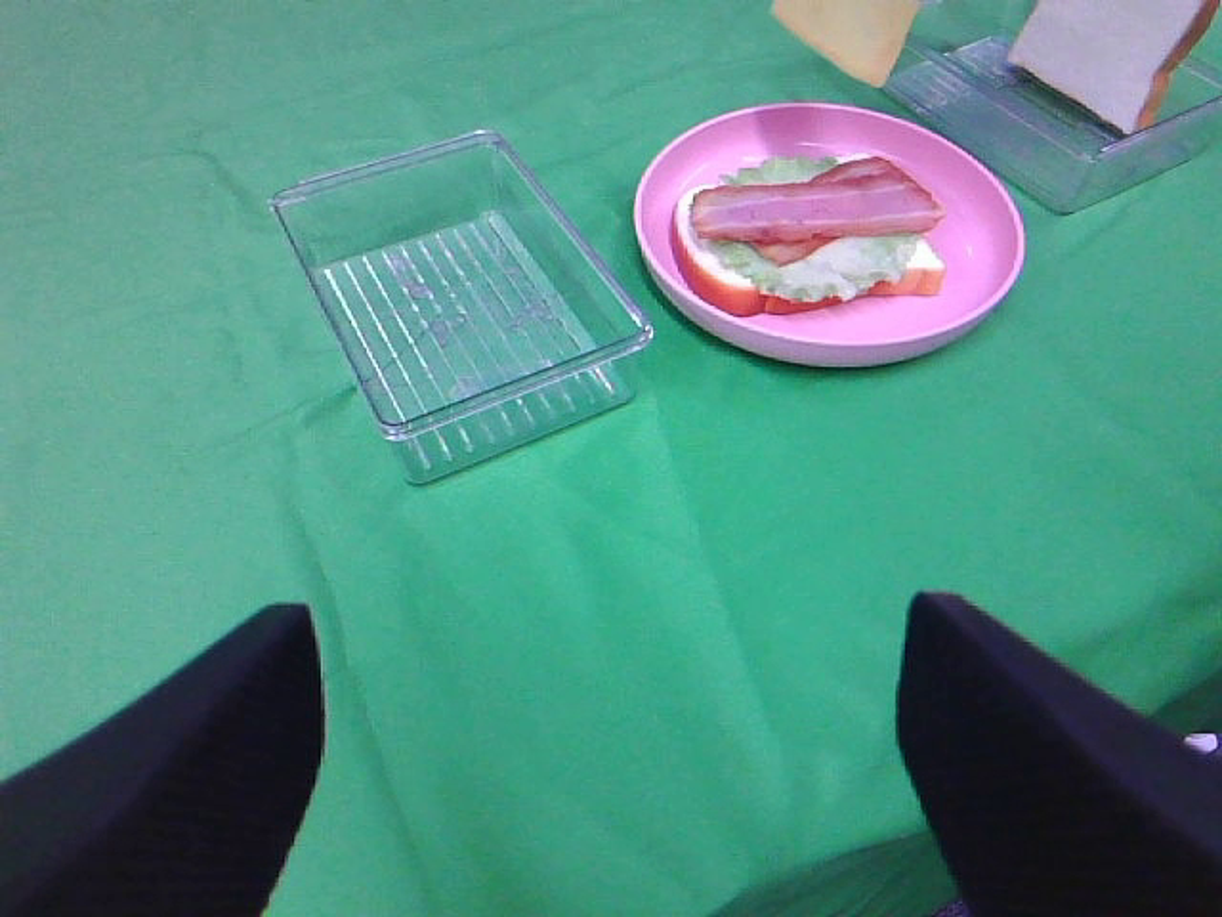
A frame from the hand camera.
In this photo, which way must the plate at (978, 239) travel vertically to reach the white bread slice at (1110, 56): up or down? up
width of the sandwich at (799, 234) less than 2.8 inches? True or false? false
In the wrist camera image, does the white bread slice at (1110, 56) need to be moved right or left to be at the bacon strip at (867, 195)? left
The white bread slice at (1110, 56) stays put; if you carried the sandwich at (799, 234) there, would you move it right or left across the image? right
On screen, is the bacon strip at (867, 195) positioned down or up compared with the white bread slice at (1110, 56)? down
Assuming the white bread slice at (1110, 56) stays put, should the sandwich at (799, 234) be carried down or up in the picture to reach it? up
